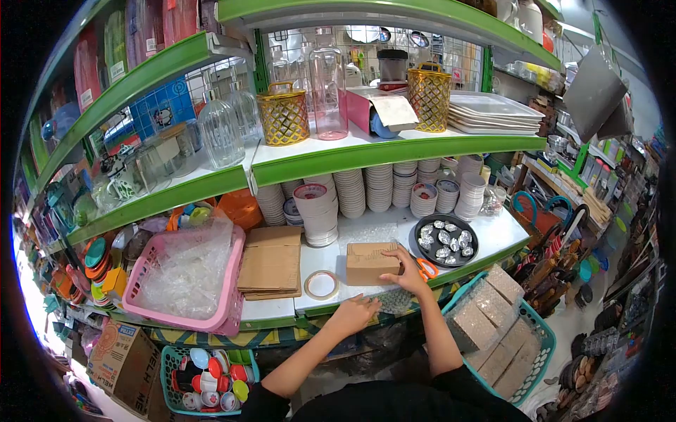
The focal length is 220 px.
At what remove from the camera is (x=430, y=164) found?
2.200 ft

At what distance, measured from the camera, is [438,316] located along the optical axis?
41.4 cm

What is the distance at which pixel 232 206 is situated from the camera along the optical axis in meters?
0.73

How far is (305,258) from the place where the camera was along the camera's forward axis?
63.1 cm

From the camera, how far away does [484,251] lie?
0.57 meters

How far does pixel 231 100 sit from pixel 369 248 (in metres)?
0.48

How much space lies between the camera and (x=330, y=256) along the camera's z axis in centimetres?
63.7

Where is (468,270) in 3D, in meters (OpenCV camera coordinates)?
(0.385, 0.188, 0.564)

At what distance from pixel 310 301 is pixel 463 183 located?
23.80 inches

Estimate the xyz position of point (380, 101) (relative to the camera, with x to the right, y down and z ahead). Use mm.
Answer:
(68, -197, 358)

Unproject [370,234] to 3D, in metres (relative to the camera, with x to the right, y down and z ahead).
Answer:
(0.084, 0.078, 0.652)

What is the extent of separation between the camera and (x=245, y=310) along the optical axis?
49.7 centimetres

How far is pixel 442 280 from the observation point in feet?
1.80

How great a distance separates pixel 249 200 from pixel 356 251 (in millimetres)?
463

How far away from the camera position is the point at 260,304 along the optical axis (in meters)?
0.52
